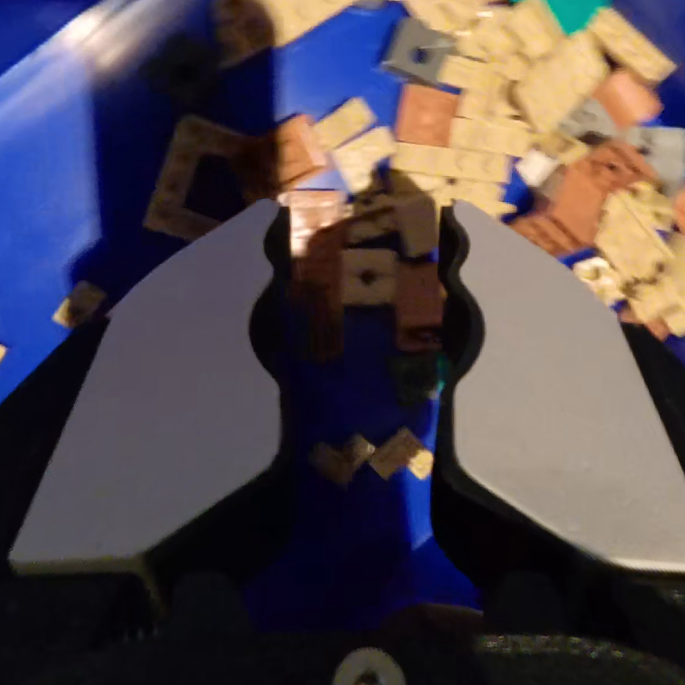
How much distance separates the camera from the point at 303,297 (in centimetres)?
18.0

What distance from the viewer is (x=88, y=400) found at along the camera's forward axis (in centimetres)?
8.2

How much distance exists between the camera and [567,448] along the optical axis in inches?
2.98

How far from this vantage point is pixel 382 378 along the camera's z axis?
19.7 centimetres

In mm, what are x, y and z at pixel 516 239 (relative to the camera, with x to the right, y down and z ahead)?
(31, -19, 110)

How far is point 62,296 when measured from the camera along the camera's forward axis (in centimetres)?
17.3

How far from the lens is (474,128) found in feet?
0.570

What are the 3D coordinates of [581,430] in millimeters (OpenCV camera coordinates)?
(29, 10, 78)

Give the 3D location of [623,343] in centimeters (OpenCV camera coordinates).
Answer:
(4.0, 0.0, 8.9)

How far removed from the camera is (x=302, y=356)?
0.188 m

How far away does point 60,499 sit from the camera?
72mm

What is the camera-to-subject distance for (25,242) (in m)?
0.167
